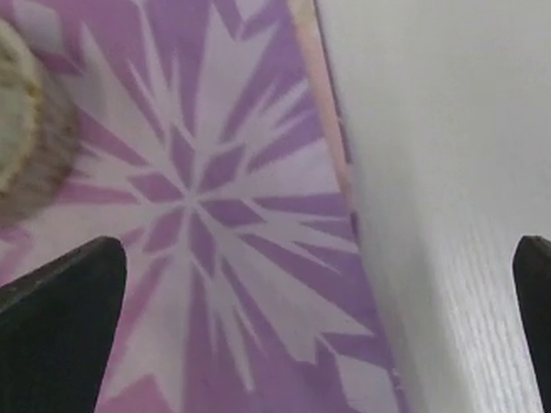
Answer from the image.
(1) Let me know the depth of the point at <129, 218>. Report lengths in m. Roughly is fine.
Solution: Depth: 0.23 m.
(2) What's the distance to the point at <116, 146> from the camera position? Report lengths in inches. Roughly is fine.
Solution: That's 9 in.
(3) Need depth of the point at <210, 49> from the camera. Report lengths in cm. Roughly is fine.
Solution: Approximately 23 cm.
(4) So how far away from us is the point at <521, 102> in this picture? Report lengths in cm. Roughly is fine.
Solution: I'd estimate 22 cm.
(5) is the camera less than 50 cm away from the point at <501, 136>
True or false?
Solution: true
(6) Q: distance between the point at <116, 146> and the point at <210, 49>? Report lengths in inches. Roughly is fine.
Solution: Best guess: 2 in.
